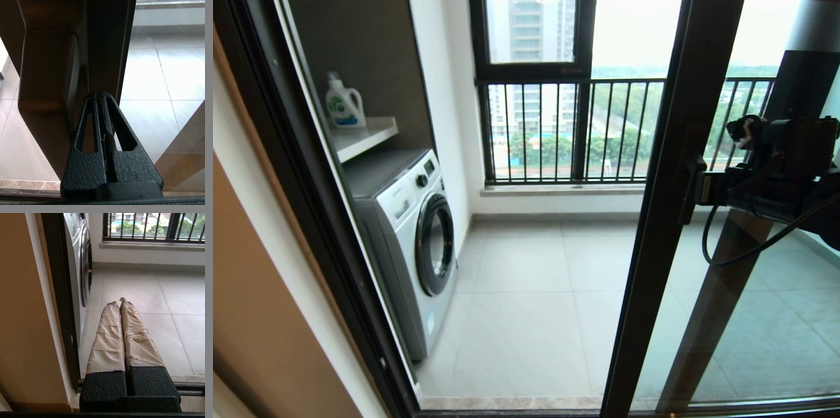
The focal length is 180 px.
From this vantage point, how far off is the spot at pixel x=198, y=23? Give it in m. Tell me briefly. Around 1.78 metres.
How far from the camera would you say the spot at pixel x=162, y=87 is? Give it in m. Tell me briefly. Roughly 1.48 metres.
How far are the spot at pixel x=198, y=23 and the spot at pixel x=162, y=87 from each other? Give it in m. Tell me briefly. About 0.80 metres, straight-line.
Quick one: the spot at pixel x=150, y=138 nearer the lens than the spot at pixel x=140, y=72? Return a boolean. true
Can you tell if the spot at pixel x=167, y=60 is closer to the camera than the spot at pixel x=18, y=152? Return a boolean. false
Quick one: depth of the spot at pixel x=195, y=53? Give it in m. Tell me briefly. Looks like 1.67 metres.
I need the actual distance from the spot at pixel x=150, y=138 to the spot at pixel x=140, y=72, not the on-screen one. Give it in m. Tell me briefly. ~0.58 metres
